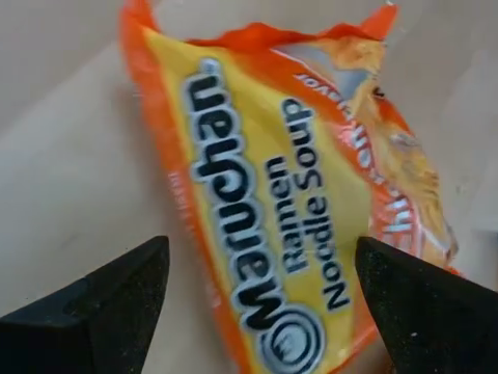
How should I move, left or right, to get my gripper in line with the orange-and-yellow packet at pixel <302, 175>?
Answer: Right!
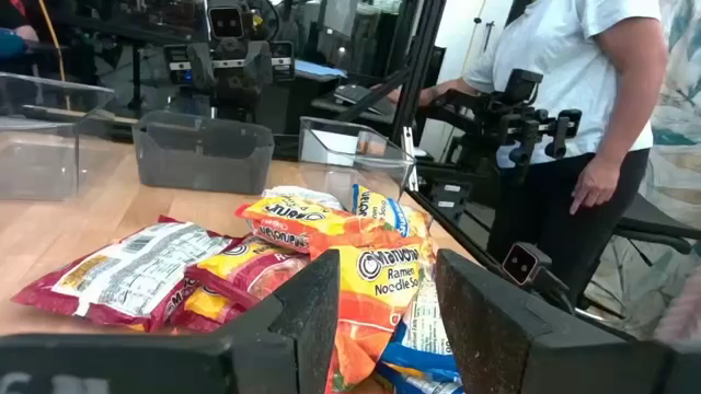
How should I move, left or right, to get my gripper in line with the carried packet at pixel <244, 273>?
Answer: Left!
